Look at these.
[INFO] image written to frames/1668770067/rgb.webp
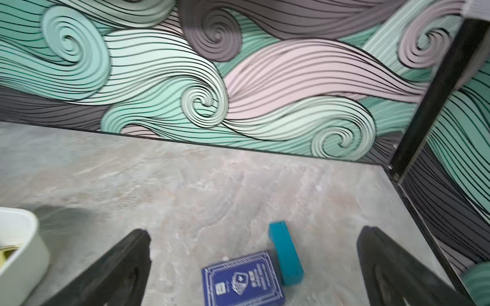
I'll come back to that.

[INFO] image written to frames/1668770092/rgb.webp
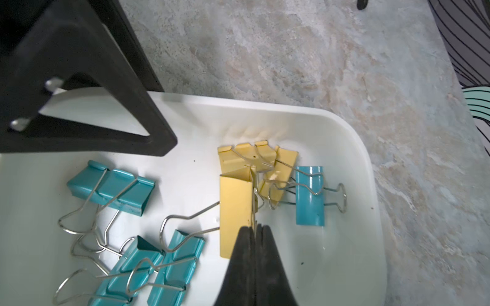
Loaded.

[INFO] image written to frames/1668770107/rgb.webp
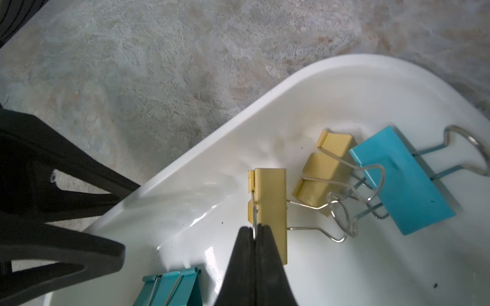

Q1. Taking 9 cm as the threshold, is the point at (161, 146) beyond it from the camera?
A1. yes

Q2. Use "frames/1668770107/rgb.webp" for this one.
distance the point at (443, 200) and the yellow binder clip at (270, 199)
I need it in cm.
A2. 9 cm

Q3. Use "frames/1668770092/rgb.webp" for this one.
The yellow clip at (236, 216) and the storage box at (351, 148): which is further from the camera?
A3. the storage box

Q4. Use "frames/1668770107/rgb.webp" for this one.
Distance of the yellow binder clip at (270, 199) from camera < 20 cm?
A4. yes

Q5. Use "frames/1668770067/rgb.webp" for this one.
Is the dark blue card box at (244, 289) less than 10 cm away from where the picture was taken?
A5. no

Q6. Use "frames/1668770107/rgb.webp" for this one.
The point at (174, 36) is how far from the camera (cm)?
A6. 24 cm

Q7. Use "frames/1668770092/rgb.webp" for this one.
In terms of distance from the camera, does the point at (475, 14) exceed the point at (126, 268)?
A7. yes

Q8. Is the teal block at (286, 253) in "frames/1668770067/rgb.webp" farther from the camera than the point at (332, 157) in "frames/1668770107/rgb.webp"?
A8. yes

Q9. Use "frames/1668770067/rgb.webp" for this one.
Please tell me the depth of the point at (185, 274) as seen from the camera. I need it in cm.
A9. 29 cm

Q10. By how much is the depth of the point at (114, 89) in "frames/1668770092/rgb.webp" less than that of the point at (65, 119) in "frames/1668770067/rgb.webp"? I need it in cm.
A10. 48 cm

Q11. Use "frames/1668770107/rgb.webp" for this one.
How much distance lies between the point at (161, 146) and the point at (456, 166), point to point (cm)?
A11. 21 cm

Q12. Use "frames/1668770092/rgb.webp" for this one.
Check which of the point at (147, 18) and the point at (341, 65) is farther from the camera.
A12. the point at (341, 65)

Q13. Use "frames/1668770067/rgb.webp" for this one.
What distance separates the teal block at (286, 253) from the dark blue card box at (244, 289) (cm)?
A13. 7 cm

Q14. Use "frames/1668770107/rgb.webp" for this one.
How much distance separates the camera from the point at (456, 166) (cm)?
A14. 10 cm

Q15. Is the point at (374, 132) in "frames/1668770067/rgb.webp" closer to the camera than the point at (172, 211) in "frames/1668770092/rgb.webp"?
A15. no

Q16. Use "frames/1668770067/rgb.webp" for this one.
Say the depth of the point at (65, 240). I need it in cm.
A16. 33 cm

